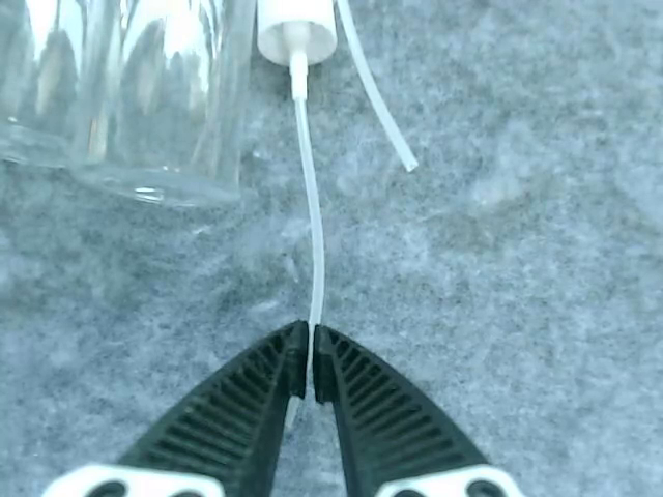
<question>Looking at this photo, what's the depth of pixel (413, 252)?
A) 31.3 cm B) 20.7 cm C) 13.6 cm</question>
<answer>C</answer>
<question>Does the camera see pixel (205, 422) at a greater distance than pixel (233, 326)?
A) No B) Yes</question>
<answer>A</answer>
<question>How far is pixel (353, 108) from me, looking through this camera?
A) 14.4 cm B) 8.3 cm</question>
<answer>A</answer>
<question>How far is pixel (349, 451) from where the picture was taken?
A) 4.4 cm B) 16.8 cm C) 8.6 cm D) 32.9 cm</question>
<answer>C</answer>
